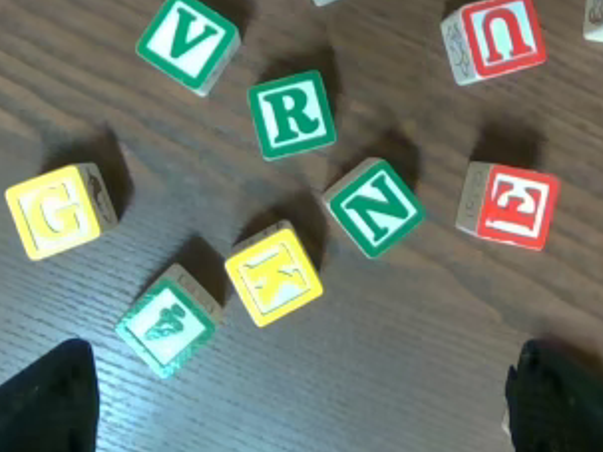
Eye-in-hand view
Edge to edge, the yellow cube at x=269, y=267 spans 3.1 centimeters.
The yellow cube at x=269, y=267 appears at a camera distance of 25.5 centimeters.
